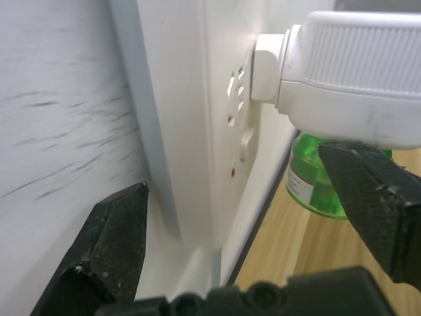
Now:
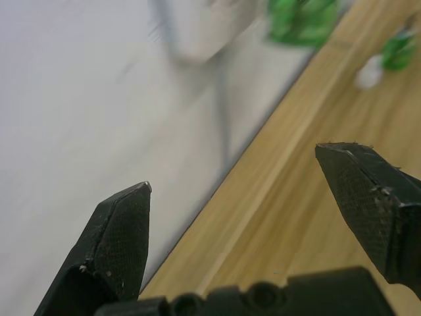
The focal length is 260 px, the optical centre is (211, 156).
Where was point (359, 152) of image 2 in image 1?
on the gripper
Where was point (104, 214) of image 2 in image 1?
on the gripper
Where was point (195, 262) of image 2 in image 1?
out of view
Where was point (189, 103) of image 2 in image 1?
hidden
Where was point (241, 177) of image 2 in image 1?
out of view
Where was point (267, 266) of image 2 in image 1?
out of view
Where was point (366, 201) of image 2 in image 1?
on the gripper
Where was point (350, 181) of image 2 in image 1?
on the gripper
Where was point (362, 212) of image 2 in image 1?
on the gripper
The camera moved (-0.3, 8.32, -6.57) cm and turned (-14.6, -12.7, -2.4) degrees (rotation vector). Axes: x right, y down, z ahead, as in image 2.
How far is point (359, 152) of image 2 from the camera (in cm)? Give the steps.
Same point in image 1: it moves with the camera, so can't triangulate
Depth ~ 8.2 cm
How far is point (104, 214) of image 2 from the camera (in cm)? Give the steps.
Same point in image 1: it moves with the camera, so can't triangulate
Depth ~ 7.6 cm
